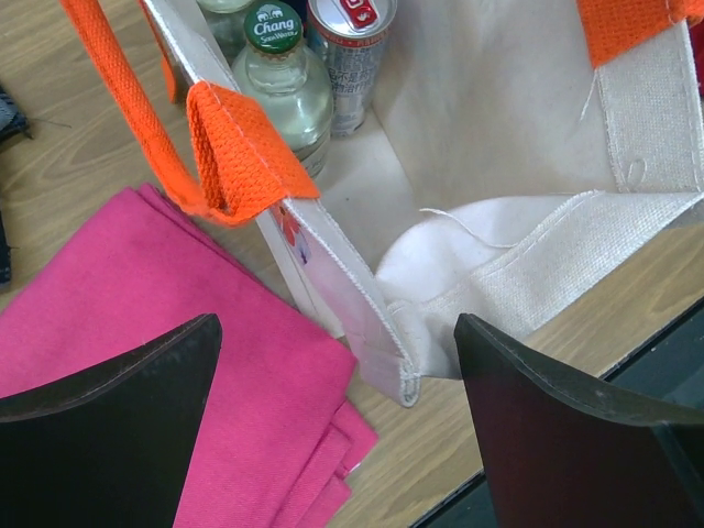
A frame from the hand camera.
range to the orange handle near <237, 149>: 4.4 inches.
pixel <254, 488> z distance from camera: 11.9 inches.
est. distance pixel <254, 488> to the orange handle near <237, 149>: 10.6 inches.
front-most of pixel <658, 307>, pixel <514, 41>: Pixel <514, 41>.
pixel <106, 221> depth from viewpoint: 12.2 inches.
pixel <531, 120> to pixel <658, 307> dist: 11.3 inches.
